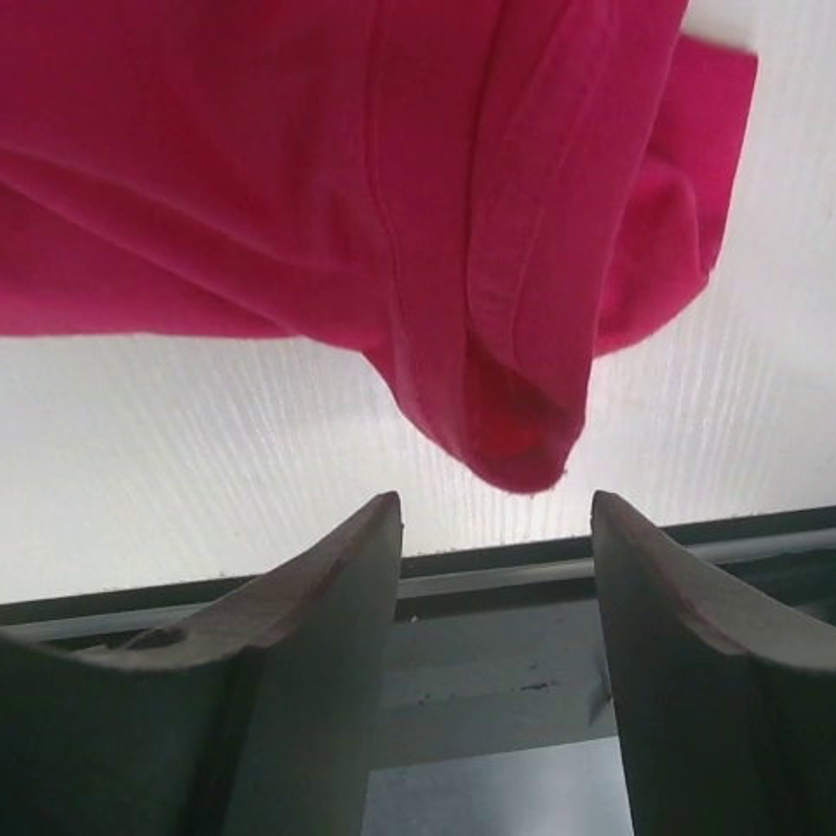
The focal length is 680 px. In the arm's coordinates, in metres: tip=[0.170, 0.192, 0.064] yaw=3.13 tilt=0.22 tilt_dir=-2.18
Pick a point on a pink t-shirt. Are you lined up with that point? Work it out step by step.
Pink t-shirt: at (519, 418)
Spot straight below the gripper: (492, 487)
Offset right in the image ≈ 0.007 m
Offset up in the image ≈ 0.015 m
Image right, in the arm's axes = (cos(yaw), sin(yaw)) = (cos(3.13), sin(3.13)) = (-1.000, 0.012)
Image up, in the arm's axes = (-sin(yaw), cos(yaw)) = (-0.012, -1.000)
Move = offset right × image right + offset up × image up = 0.007 × (-1.000, 0.012) + 0.015 × (-0.012, -1.000) = (-0.007, -0.015) m
Goal = tip + move = (0.170, 0.192) + (-0.007, -0.015) = (0.163, 0.177) m
Length of the move = √((-0.007)² + (-0.015)²) = 0.017 m
Lined up (within 0.02 m)? 0.017 < 0.02, so yes
